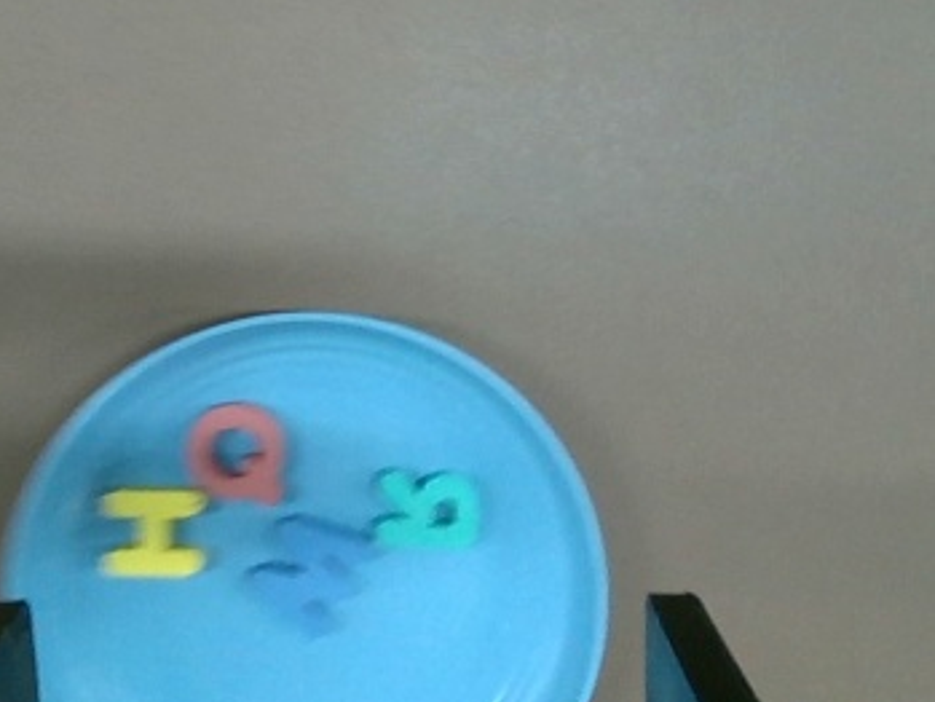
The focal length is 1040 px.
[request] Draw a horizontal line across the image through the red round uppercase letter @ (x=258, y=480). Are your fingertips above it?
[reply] No
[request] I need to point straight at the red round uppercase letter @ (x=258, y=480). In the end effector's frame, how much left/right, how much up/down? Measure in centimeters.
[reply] 3.9 centimeters to the left / 4.6 centimeters down
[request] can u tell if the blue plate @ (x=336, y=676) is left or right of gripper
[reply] Left
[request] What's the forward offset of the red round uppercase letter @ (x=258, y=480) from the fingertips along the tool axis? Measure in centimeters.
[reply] 18.4 centimeters
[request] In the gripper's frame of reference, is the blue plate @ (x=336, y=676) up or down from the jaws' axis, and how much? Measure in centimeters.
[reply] 11.7 centimeters down
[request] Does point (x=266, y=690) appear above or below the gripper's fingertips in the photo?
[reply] Below
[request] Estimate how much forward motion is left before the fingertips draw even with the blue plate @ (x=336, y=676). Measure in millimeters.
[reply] 184 millimeters
